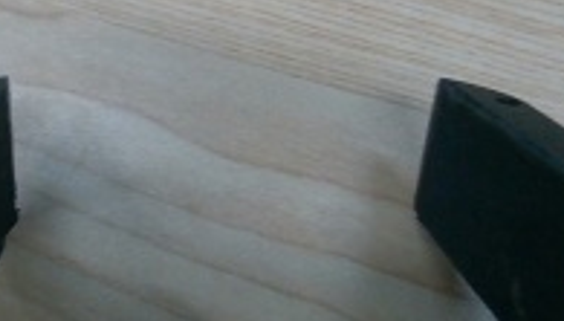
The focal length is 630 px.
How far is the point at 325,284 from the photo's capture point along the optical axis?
4.12 inches

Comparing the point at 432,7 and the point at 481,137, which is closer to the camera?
the point at 481,137

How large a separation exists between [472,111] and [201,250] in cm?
4.6

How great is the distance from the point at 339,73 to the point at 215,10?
0.089 feet

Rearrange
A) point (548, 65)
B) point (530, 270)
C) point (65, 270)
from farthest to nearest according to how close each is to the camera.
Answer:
point (548, 65)
point (65, 270)
point (530, 270)

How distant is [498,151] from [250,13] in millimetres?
60

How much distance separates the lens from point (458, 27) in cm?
12.8

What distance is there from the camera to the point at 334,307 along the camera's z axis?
0.339 ft

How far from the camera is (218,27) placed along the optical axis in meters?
0.122

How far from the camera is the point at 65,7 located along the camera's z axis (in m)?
0.119

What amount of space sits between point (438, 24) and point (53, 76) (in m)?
0.075

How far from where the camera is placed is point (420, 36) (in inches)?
4.98

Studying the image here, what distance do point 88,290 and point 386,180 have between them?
2.09 inches

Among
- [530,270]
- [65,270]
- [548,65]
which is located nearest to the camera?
[530,270]

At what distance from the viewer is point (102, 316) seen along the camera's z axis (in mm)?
97

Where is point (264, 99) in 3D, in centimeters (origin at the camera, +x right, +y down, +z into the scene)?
(-0.3, -1.1, 11.7)

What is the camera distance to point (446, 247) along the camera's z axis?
10.1 centimetres

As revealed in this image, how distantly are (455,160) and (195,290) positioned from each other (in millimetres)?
43

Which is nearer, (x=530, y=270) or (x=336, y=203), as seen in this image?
(x=530, y=270)

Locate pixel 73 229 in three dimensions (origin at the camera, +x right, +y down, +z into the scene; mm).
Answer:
(-35, 12, 102)

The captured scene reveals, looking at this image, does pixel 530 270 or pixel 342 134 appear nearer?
pixel 530 270

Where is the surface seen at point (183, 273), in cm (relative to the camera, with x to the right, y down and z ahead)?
(-1.6, 1.8, 10.2)

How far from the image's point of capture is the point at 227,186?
10.9 cm
